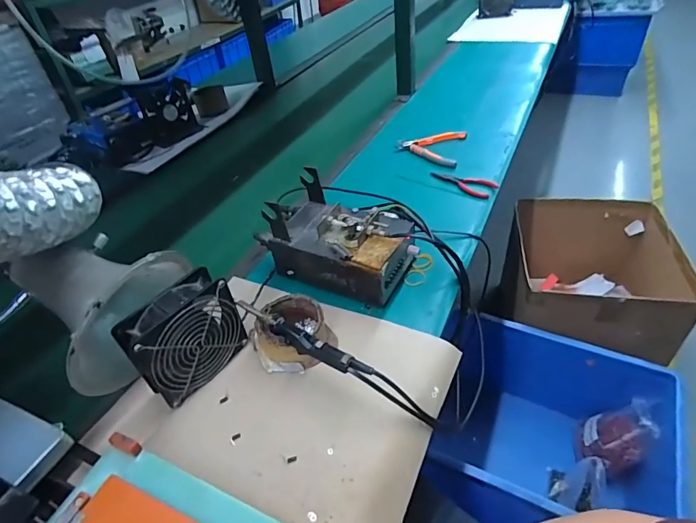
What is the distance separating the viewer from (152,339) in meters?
0.43

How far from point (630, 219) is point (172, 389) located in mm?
1386

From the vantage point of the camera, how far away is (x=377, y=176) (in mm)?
822

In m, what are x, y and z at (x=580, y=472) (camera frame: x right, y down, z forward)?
(0.517, 0.471, 0.942)

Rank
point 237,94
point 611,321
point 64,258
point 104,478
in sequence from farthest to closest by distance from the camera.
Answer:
point 237,94
point 611,321
point 64,258
point 104,478

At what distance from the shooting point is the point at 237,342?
525 millimetres

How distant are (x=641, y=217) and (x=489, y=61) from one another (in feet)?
2.15

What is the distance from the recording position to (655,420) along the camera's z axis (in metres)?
0.96

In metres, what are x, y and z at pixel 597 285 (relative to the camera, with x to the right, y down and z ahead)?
(0.807, 0.078, 1.367)

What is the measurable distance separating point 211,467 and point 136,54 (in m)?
2.67

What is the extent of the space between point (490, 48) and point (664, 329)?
0.94 m

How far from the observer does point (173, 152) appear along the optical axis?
3.375ft

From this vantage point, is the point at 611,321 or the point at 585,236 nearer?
the point at 611,321

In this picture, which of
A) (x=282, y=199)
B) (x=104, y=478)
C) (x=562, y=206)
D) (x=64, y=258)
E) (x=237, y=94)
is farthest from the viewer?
(x=562, y=206)

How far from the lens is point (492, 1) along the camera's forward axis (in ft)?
5.40

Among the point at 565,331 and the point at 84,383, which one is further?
the point at 565,331

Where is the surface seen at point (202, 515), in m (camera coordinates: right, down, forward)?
(-0.130, 0.226, 0.376)

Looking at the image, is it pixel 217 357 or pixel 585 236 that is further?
pixel 585 236

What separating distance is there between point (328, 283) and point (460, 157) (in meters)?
0.46

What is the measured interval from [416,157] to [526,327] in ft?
1.85

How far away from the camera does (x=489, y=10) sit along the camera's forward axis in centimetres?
166.2

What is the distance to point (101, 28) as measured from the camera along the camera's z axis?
2.17 meters

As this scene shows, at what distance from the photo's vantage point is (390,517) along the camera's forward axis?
1.302ft
